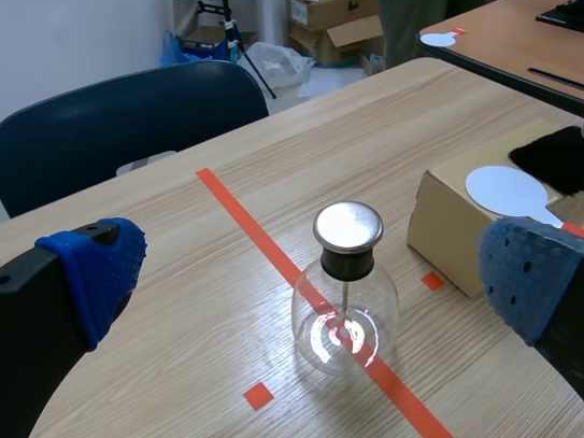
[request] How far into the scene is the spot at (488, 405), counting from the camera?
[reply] 14.1 inches
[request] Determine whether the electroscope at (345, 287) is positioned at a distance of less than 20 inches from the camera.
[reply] Yep
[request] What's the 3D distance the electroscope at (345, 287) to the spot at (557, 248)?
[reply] 9.6 inches
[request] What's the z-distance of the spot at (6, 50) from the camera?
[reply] 43.8 inches
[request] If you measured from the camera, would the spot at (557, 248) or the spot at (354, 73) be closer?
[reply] The spot at (557, 248)
